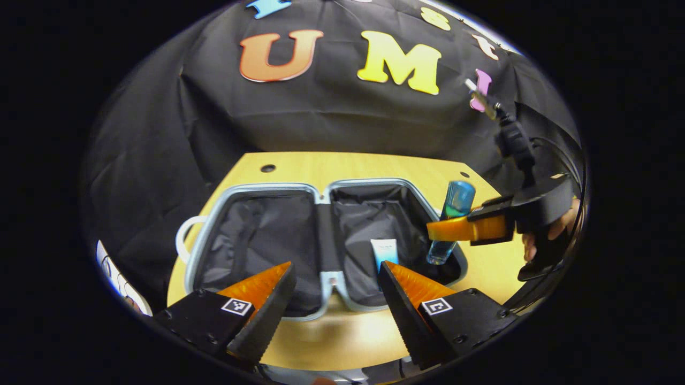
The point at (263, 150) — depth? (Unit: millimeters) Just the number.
589
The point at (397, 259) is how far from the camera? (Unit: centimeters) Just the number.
27.8
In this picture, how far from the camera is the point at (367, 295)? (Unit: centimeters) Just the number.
21.3
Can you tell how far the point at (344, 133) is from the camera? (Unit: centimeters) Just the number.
58.5
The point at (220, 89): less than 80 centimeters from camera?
Yes
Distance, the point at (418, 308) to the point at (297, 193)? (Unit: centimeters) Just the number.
30.7
